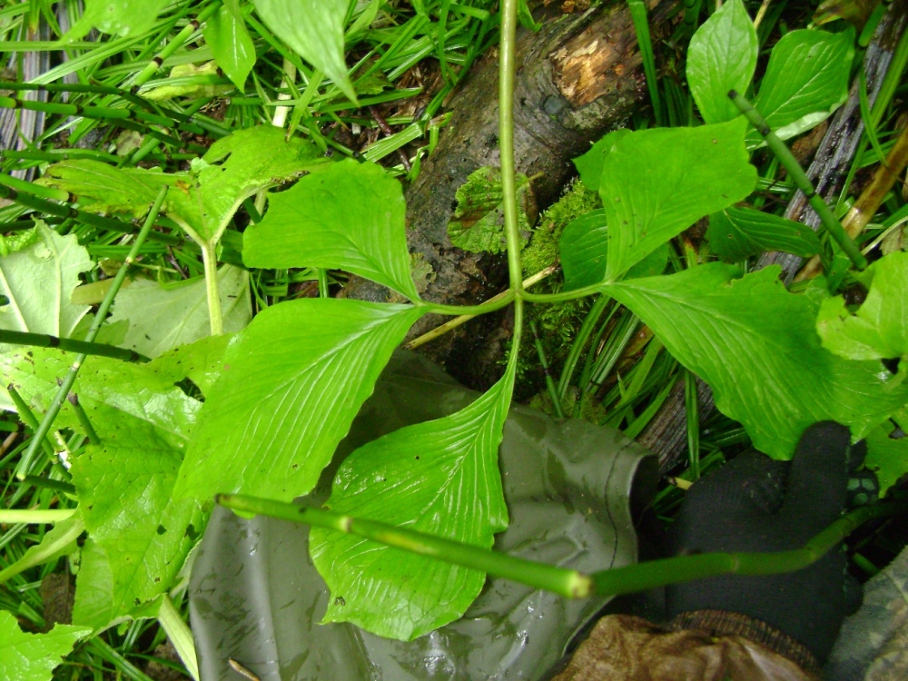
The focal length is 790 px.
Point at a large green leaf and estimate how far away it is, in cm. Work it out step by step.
Location: (194, 188)
Endpoints: (42, 182), (328, 161)
Size in pixels = sqrt((328 - 42)^2 + (182 - 161)^2) = 287 px
True size: about 20.2 cm
Depth = focal length * true size / size in pixels = 790 * 20.2 / 287 = 55.6 cm
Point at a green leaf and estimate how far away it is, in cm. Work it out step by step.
Location: (415, 500)
Endpoints: (358, 626), (510, 364)
Size in pixels = sqrt((510 - 358)^2 + (626 - 364)^2) = 303 px
True size: about 17.7 cm
Depth = focal length * true size / size in pixels = 790 * 17.7 / 303 = 46.1 cm
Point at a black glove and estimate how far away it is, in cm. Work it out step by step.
Location: (772, 525)
Endpoints: (752, 617), (810, 427)
Size in pixels = sqrt((810 - 752)^2 + (617 - 427)^2) = 199 px
True size: about 12.3 cm
Depth = focal length * true size / size in pixels = 790 * 12.3 / 199 = 48.8 cm
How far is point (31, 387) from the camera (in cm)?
56.0
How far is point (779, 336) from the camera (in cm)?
43.1
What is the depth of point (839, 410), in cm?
43.6
